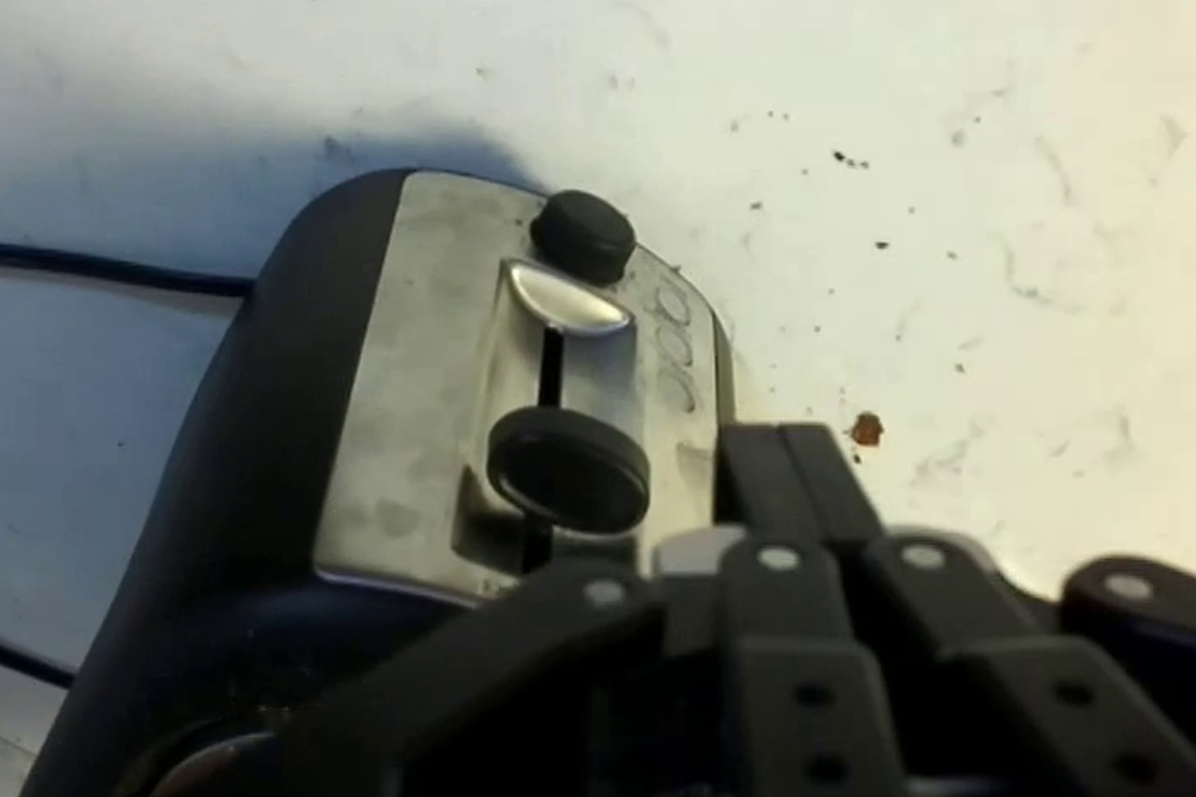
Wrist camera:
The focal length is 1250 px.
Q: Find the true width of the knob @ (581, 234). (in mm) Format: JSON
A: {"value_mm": 28}
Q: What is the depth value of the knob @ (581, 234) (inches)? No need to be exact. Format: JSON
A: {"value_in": 13}
